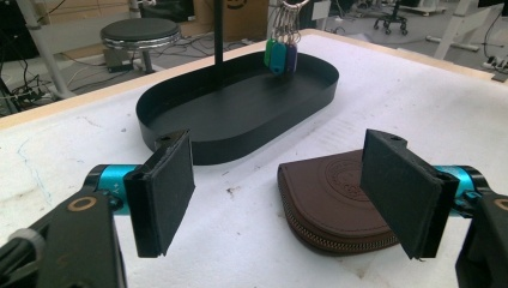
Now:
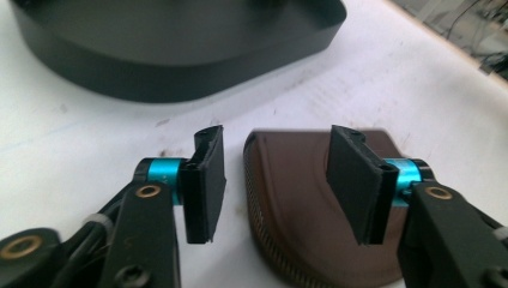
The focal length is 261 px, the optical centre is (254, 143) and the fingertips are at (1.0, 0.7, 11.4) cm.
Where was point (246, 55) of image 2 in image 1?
[268, 122]
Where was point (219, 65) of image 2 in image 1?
[253, 132]
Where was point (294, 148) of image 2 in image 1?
[306, 170]
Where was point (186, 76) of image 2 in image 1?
[234, 143]
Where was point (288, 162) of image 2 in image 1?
[302, 179]
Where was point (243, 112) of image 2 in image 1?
[274, 157]
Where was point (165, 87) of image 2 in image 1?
[223, 152]
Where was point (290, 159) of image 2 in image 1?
[304, 176]
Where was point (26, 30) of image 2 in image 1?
[144, 133]
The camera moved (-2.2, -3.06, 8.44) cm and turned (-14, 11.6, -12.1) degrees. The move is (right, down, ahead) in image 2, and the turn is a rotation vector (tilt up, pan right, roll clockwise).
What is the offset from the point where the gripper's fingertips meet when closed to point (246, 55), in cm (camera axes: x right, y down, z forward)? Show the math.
Match in image 1: (268, 122)
Lens distortion: small
Corrected for the turn = (268, 122) rotated by (14, -11.6, 12.1) degrees = (226, 53)
Parallax in x = 226 - 246 = -20 px
Pixels from centre = 226 - 254 = -28 px
Depth = (focal length · move right - pixels from centre · move ahead) / parallax = (261 · (-2.2) - (-28) · 8.44) / (-20) = (-574.2 - (-236.32)) / (-20) = -337.88 / (-20) = 16.9 cm
Right of the camera = (x - centre x) · depth / focal length = (246 - 254) · 16.9 / 261 = -0.5 cm
Down from the camera = (y - centre y) · depth / focal length = (55 - 143) · 16.9 / 261 = -5.7 cm
Offset = (right, down, depth) - fingertips = (-0.5, -5.7, 16.9) - (1.0, 0.7, 11.4) = (-1.5, -6.4, 5.5) cm
If I closed now, would that point be between the fingertips? no
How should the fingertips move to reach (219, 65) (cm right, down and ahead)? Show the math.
Match in image 1: (253, 132)
Lens distortion: small
Corrected for the turn = (253, 132) rotated by (14, -11.6, 12.1) degrees = (208, 60)
Parallax in x = 208 - 219 = -11 px
Pixels from centre = 208 - 254 = -46 px
Depth = (focal length · move right - pixels from centre · move ahead) / parallax = (261 · (-2.2) - (-46) · 8.44) / (-11) = (-574.2 - (-388.24)) / (-11) = -185.96 / (-11) = 16.9 cm
Right of the camera = (x - centre x) · depth / focal length = (219 - 254) · 16.9 / 261 = -2.3 cm
Down from the camera = (y - centre y) · depth / focal length = (65 - 143) · 16.9 / 261 = -5.1 cm
Offset = (right, down, depth) - fingertips = (-2.3, -5.1, 16.9) - (1.0, 0.7, 11.4) = (-3.3, -5.8, 5.5) cm
If I closed now, would that point be between the fingertips? no
